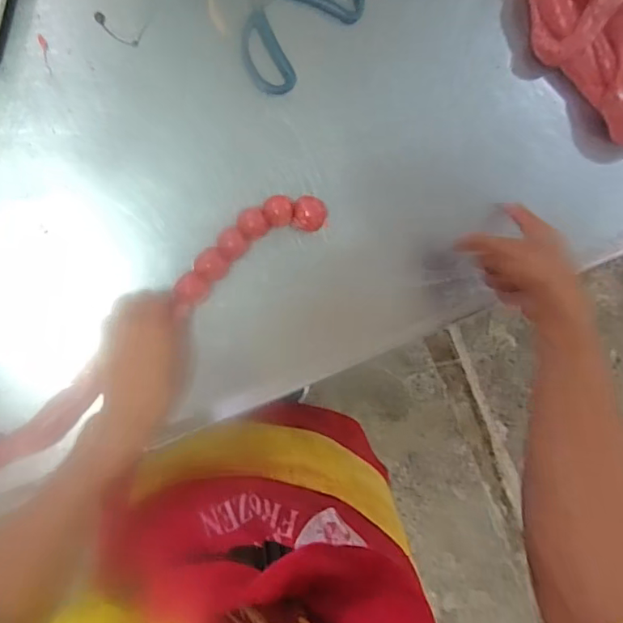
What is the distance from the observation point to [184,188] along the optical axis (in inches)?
21.12

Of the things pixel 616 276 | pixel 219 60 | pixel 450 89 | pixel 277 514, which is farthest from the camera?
pixel 616 276

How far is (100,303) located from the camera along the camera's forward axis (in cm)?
52.3

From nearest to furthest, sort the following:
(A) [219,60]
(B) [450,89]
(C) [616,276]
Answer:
(A) [219,60], (B) [450,89], (C) [616,276]

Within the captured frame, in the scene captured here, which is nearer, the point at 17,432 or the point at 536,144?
the point at 17,432

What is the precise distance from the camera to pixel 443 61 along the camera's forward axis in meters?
0.579

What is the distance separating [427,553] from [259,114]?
53.92 inches

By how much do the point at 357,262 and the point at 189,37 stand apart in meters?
0.318

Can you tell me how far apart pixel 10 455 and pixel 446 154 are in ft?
1.916

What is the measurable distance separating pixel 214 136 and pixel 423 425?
3.865 ft

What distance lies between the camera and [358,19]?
0.554m

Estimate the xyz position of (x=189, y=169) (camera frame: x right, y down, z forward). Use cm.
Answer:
(-13.9, -16.2, 53.7)

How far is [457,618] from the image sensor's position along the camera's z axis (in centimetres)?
151.9

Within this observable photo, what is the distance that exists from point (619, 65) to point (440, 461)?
1.167m

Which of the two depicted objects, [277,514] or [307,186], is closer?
[277,514]

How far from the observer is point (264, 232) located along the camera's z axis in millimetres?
531

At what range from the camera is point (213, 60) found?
52.7 cm

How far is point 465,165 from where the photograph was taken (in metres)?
0.615

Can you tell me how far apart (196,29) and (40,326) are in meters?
0.370

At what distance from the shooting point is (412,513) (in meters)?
1.551

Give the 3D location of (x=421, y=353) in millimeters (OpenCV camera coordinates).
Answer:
(285, 97, 1501)

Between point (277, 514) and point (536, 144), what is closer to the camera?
point (277, 514)

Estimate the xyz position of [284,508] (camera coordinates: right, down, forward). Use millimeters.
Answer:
(-29, 165, 470)
